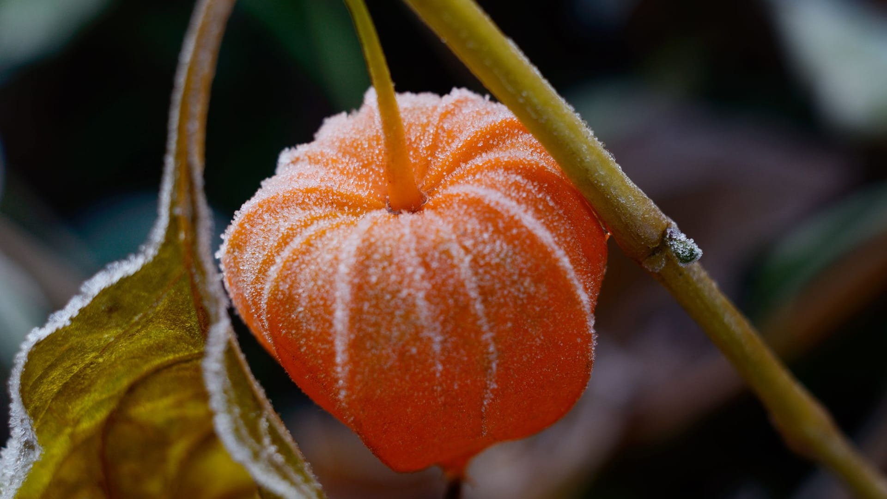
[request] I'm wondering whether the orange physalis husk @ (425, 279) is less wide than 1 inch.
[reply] no
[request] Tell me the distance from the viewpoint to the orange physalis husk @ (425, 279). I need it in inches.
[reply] 4.6 inches.
